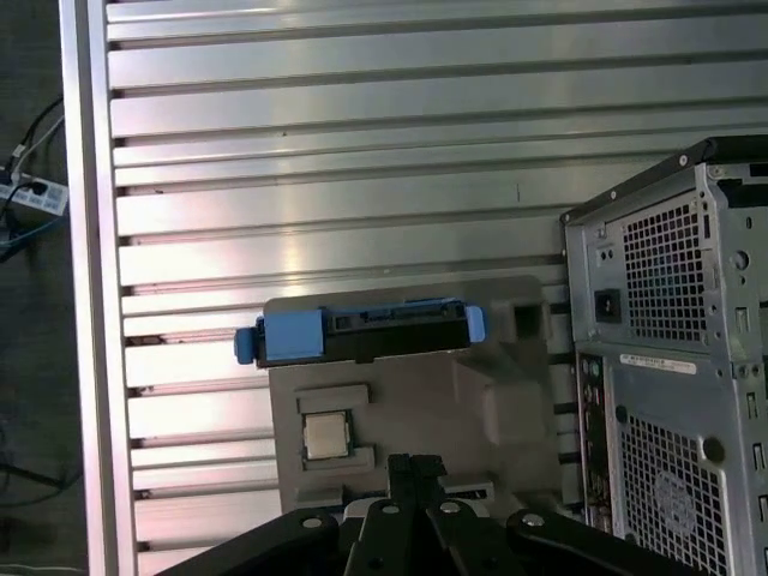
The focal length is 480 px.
Teleop here, how wide is the chip so I can set the jaws in cm?
3.4
Work out how far the chip is from the camera's viewpoint. I need it in cm.
35.7
